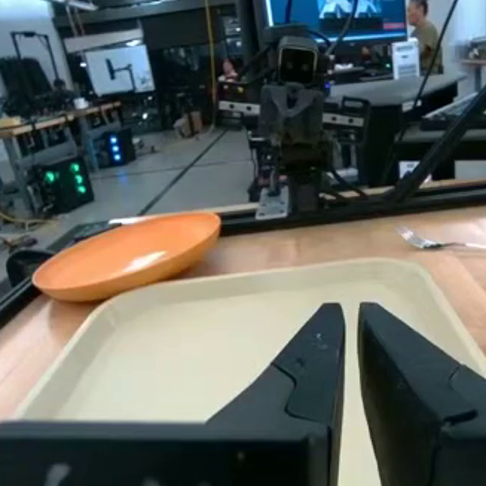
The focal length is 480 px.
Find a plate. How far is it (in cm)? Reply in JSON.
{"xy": [124, 248], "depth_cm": 73.6}
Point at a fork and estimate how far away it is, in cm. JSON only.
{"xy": [427, 244], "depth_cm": 63.5}
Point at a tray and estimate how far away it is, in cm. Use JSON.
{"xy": [179, 341], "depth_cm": 48.0}
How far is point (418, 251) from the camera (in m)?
0.62
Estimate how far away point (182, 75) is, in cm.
595.0
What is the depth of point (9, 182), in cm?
487.2
